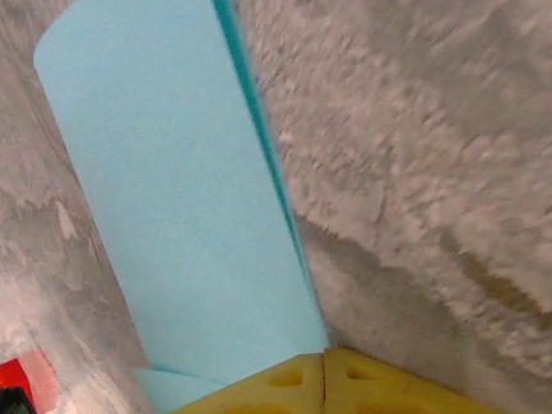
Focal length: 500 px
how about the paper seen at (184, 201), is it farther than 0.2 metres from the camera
no

